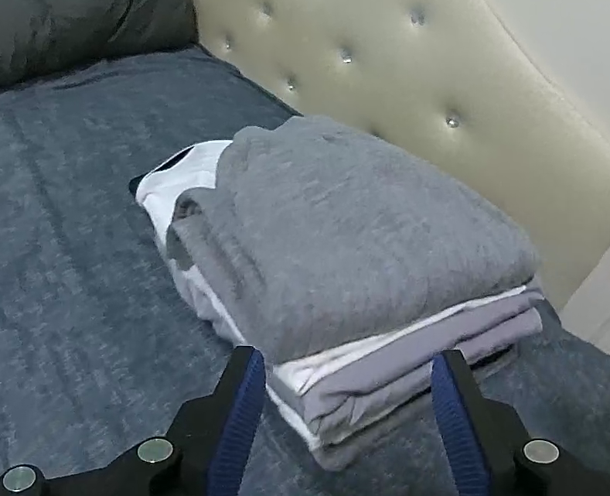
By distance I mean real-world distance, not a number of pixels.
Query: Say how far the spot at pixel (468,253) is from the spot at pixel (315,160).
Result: Just about 5.7 inches.
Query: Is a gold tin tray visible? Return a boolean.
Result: False
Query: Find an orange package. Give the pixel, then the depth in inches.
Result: The camera can't see the orange package from here.
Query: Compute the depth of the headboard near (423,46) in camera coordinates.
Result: The camera is 20.8 inches from the headboard near (423,46).
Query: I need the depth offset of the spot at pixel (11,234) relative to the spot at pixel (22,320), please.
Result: The spot at pixel (11,234) sits 3.0 inches further back.
